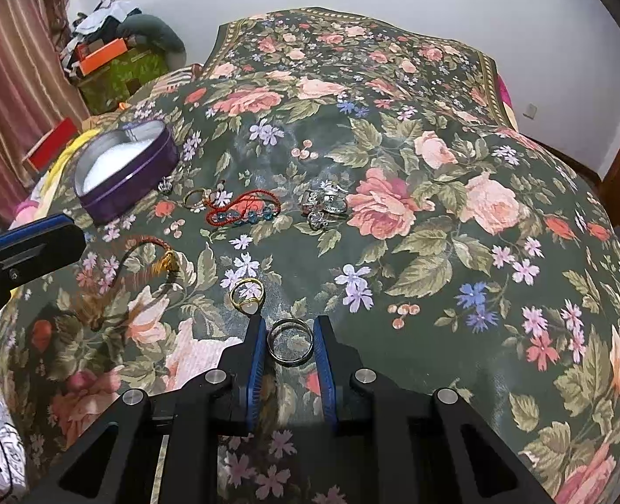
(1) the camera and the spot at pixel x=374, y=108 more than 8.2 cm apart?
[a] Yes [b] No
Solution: a
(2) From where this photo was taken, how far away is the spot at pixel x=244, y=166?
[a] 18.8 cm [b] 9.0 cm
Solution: a
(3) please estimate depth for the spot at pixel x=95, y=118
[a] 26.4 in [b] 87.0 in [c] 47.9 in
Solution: a
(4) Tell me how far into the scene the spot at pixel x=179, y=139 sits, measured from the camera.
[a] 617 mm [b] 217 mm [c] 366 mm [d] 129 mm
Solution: b
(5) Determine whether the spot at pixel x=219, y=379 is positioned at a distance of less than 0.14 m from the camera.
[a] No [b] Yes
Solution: b
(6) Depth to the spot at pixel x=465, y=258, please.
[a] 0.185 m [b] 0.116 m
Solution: b
